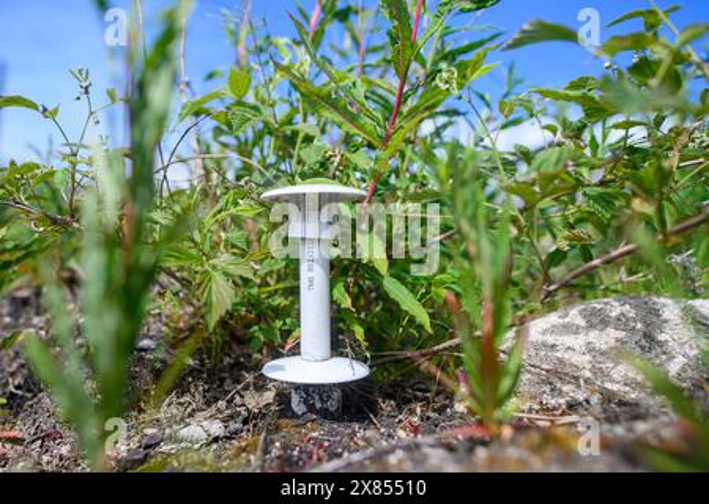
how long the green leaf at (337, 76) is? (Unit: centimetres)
10.9
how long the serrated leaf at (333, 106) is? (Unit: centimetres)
9.4
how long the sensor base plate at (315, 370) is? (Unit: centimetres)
7.8
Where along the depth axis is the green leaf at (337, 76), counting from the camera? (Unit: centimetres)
61.1
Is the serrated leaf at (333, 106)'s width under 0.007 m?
no
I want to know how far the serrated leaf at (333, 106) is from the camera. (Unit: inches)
22.1
